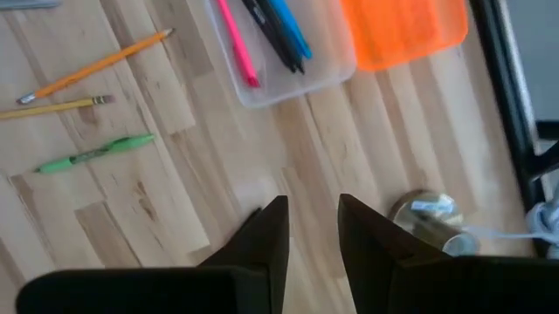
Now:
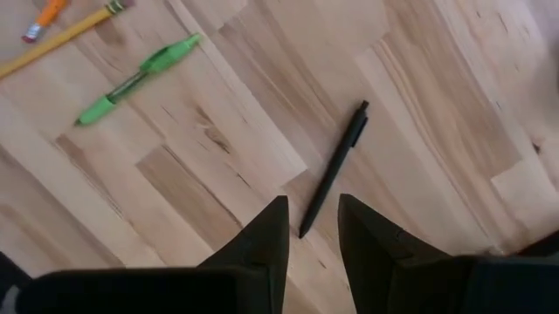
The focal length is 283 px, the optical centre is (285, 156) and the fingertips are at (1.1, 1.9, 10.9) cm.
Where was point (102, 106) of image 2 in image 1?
[63, 163]
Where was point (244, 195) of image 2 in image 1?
[157, 255]
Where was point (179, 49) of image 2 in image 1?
[137, 141]
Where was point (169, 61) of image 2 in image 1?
[127, 147]
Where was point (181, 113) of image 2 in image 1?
[125, 183]
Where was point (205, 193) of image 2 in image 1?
[124, 244]
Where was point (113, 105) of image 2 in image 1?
[72, 165]
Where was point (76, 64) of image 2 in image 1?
[53, 129]
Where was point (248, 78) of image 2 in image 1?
[182, 172]
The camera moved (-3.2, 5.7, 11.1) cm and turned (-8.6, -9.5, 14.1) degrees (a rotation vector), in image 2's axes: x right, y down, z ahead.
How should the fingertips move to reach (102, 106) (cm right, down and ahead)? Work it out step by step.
Same point in image 1: (63, 163)
Lens distortion: small
Without the rotation = (63, 163) rotated by (8.6, 9.5, -14.1) degrees = (134, 165)
Shift in y = 165 − 106 = 59 px
Pixels from centre = 165 − 156 = 9 px
Depth = (focal length × move down − pixels from centre × move ahead) ÷ shift = (283 × 5.7 − 9 × 11.1) ÷ 59 = (1613.1 − 99.9) ÷ 59 = 1513.2 ÷ 59 = 25.6 cm
Right of the camera = (x − centre x) × depth ÷ focal length = (102 − 285) × 25.6 ÷ 283 = -16.6 cm
Down from the camera = (y − centre y) × depth ÷ focal length = (106 − 156) × 25.6 ÷ 283 = -4.5 cm
Offset = (right, down, depth) − fingertips = (-16.6, -4.5, 25.6) − (1.1, 1.9, 10.9) = (-17.7, -6.4, 14.7) cm
Is that point where the fingertips would close? no
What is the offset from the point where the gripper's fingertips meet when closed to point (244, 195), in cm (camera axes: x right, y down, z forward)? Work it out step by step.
Same point in image 1: (157, 255)
Lens distortion: small
Without the rotation = (157, 255) rotated by (8.6, 9.5, -14.1) degrees = (234, 226)
Shift in y = 226 − 195 = 31 px
Pixels from centre = 226 − 156 = 70 px
Depth = (focal length × move down − pixels from centre × move ahead) ÷ shift = (283 × 5.7 − 70 × 11.1) ÷ 31 = (1613.1 − 777) ÷ 31 = 836.1 ÷ 31 = 27.0 cm
Right of the camera = (x − centre x) × depth ÷ focal length = (244 − 285) × 27.0 ÷ 283 = -3.9 cm
Down from the camera = (y − centre y) × depth ÷ focal length = (195 − 156) × 27.0 ÷ 283 = 3.7 cm
Offset = (right, down, depth) − fingertips = (-3.9, 3.7, 27.0) − (1.1, 1.9, 10.9) = (-5.0, 1.8, 16.1) cm
Is that point where the fingertips would close? no
